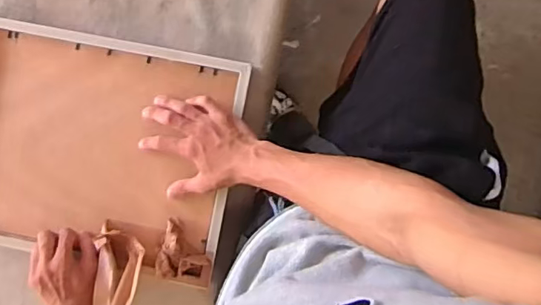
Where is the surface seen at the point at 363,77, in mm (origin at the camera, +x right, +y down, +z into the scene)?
(118, -99, 697)

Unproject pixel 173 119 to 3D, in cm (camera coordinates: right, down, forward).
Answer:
(-12.3, -4.2, 63.4)

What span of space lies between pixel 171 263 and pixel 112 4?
0.350m

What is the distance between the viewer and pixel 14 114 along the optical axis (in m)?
0.660

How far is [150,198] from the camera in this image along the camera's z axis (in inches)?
26.50

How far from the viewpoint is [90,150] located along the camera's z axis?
0.670 meters

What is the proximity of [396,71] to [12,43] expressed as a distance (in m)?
0.496

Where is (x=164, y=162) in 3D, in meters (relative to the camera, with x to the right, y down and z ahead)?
(-0.142, 0.012, 0.672)

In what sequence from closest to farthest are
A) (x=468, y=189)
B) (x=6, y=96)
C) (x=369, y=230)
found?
(x=369, y=230) < (x=468, y=189) < (x=6, y=96)

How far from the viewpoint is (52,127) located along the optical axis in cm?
66.3

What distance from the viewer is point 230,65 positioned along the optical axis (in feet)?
2.171

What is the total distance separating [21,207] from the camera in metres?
0.666

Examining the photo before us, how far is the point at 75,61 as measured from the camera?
653 millimetres

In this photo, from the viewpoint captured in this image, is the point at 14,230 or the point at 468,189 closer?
the point at 468,189

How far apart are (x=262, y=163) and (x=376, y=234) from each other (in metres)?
0.173

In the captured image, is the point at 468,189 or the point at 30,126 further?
the point at 30,126

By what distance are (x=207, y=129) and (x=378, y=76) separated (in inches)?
8.92

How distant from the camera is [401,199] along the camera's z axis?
433mm

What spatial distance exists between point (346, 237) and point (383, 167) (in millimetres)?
74

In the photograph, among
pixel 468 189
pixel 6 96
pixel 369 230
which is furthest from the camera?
pixel 6 96

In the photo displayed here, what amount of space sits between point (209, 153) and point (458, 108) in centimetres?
29.2

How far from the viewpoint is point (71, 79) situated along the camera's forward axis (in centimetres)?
65.6
